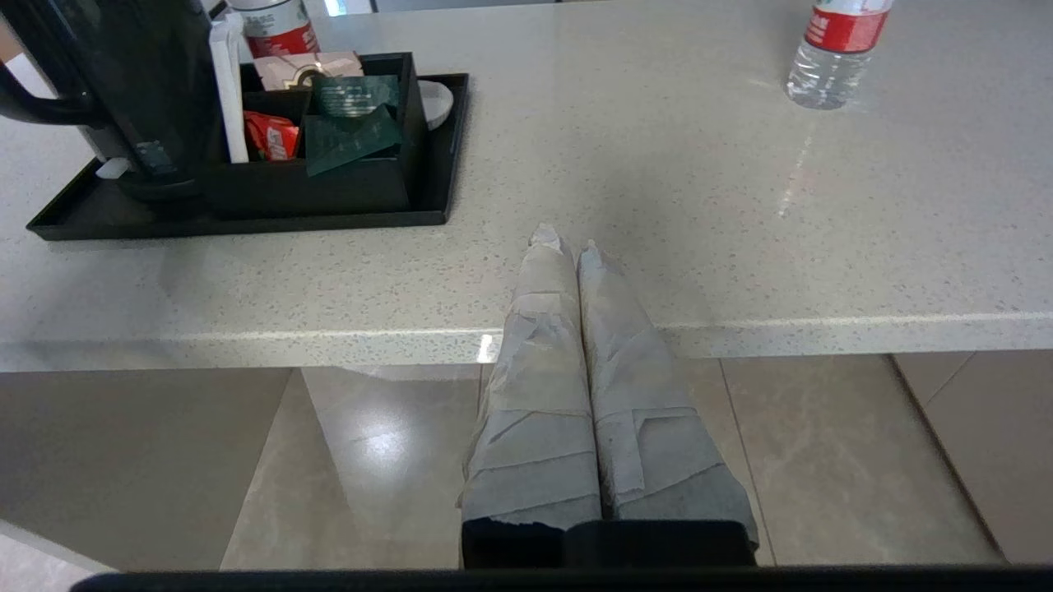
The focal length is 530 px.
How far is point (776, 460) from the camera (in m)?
1.089
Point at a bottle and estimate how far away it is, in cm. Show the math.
Pixel: (817, 89)
Edge pixels: (803, 35), (868, 61)
Size in the image = sqrt((868 - 803)**2 + (61 - 35)**2) = 70 px
Actual size ~ 5.8 cm
Depth = focal length * actual size / size in the image = 530 * 5.8 / 70 = 43.9 cm
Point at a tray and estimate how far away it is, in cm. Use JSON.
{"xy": [89, 212], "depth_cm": 42.5}
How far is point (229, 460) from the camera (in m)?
1.085
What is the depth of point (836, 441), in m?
1.107
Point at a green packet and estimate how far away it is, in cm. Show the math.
Pixel: (345, 138)
Edge pixels: (306, 146), (400, 133)
Size in the image = sqrt((400 - 306)**2 + (146 - 133)**2) = 95 px
Actual size ~ 6.8 cm
Depth = focal length * actual size / size in the image = 530 * 6.8 / 95 = 37.9 cm
